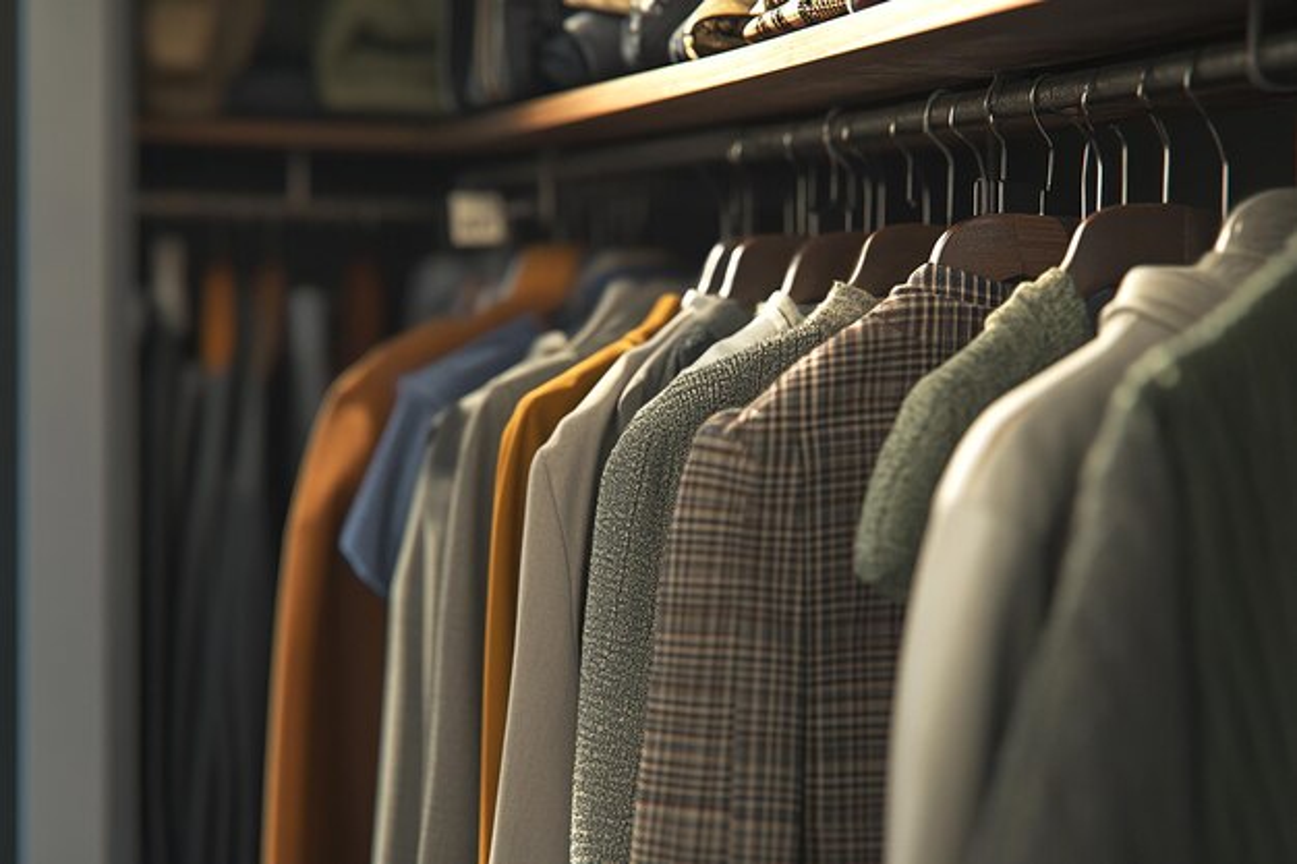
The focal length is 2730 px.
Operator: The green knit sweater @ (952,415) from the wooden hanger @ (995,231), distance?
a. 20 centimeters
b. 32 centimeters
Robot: b
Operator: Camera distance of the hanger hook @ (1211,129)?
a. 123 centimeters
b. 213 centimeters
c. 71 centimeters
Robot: b
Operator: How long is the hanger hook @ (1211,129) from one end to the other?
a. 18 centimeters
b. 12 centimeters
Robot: b
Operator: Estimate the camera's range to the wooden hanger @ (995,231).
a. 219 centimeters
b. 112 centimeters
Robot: a
